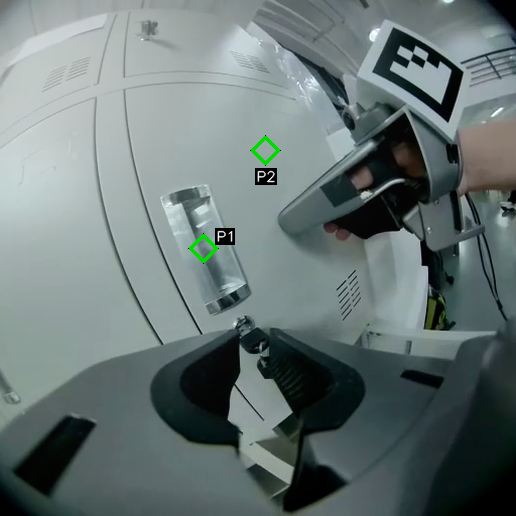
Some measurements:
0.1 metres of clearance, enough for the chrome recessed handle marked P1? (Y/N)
Y
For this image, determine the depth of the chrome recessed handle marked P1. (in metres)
about 0.124 metres
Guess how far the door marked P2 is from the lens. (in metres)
about 0.160 metres
